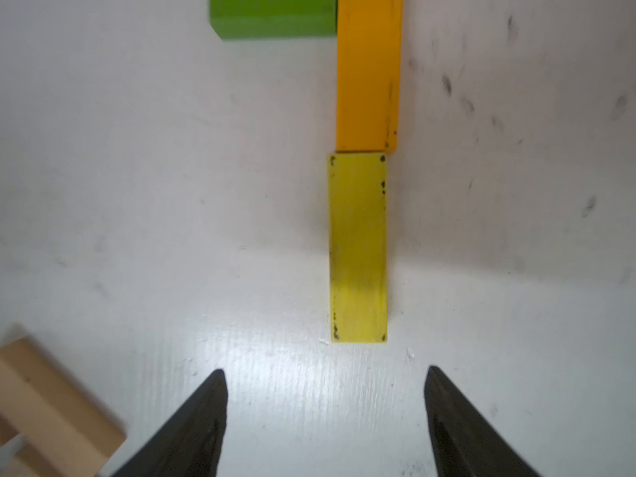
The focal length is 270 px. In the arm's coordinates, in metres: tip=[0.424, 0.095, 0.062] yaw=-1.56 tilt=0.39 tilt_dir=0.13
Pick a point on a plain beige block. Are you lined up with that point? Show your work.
Plain beige block: at (20, 383)
Where the gripper would land: (322, 326)
Error right in the image ≈ -0.171 m
Error up in the image ≈ -0.033 m
Image right, in the arm's axes = (cos(yaw), sin(yaw)) = (cos(-1.56), sin(-1.56)) = (0.011, -1.000)
Image up, in the arm's axes = (-sin(yaw), cos(yaw)) = (1.000, 0.011)
Move = error right · image right + error up · image up = -0.171 · (0.011, -1.000) + (-0.033) · (1.000, 0.011) = (-0.035, 0.171) m
Target = tip + move = (0.424, 0.095) + (-0.035, 0.171) = (0.389, 0.266) m
Distance to move = √((-0.035)² + 0.171²) = 0.175 m
Lined up (within 0.02 m)? 0.175 ≥ 0.02, so no
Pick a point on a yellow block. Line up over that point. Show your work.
Yellow block: at (356, 171)
Where the gripper would land: (322, 326)
Error right in the image ≈ 0.015 m
Error up in the image ≈ 0.075 m
Image right, in the arm's axes = (cos(yaw), sin(yaw)) = (cos(-1.56), sin(-1.56)) = (0.011, -1.000)
Image up, in the arm's axes = (-sin(yaw), cos(yaw)) = (1.000, 0.011)
Move = error right · image right + error up · image up = 0.015 · (0.011, -1.000) + 0.075 · (1.000, 0.011) = (0.075, -0.014) m
Target = tip + move = (0.424, 0.095) + (0.075, -0.014) = (0.499, 0.081) m
Distance to move = √(0.075² + (-0.014)²) = 0.076 m
Lined up to begin with (within 0.02 m)? 0.076 ≥ 0.02, so no
